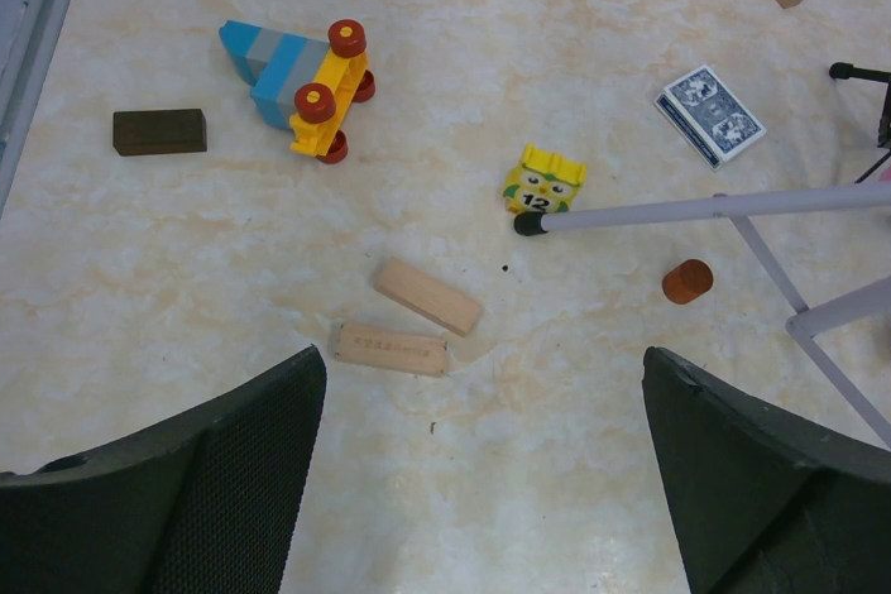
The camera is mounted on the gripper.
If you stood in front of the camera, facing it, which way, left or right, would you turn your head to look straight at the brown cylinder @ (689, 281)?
Left.
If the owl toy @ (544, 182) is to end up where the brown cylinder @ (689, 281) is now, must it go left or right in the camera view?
Right.
